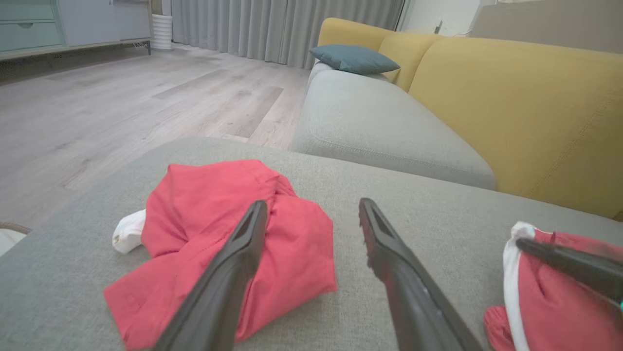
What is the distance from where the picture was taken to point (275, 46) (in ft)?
10.82

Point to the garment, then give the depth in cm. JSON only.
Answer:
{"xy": [550, 302], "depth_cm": 16.5}

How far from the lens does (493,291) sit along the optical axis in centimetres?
23.1

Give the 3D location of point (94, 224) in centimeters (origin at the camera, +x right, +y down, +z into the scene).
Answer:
(-21.8, 3.9, 23.2)

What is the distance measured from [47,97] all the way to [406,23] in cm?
327.2

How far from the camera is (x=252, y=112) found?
1576 mm

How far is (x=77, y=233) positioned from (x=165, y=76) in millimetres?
2120

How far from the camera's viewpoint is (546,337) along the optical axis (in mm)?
151

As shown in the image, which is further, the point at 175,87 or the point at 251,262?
the point at 175,87

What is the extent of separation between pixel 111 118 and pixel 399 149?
137.2 centimetres

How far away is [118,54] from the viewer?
87.31 inches

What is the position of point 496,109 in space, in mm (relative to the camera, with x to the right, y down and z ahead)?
(587, -242, 738)

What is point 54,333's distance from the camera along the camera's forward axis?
0.493 feet

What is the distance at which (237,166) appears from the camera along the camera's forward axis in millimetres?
236

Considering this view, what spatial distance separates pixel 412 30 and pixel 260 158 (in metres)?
2.85

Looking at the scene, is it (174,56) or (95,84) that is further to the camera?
(174,56)

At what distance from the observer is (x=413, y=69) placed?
1488 millimetres

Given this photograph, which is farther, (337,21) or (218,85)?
(337,21)
